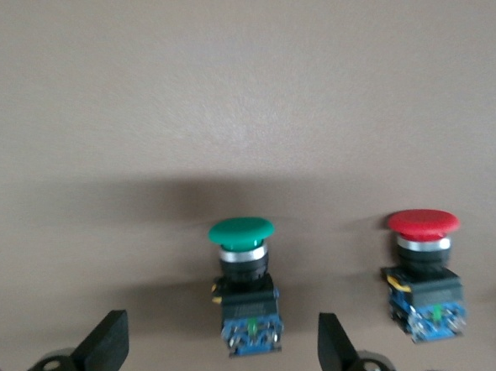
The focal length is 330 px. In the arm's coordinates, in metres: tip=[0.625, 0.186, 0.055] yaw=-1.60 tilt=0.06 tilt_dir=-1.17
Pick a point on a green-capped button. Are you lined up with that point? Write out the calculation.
Green-capped button: at (242, 234)
Where the gripper would land: (226, 298)
Error right in the picture ≈ 0.011 m
Error up in the picture ≈ 0.037 m
Picture right, in the arm's axes = (cos(yaw), sin(yaw)) = (cos(-1.60), sin(-1.60)) = (-0.029, -1.000)
Picture up, in the arm's axes = (-sin(yaw), cos(yaw)) = (1.000, -0.029)
Move = error right × picture right + error up × picture up = 0.011 × (-0.029, -1.000) + 0.037 × (1.000, -0.029) = (0.037, -0.012) m
New position = tip + move = (0.625, 0.186) + (0.037, -0.012) = (0.662, 0.174) m
Distance to move = √(0.037² + (-0.012)²) = 0.039 m
Lined up (within 0.02 m)? 0.039 ≥ 0.02, so no
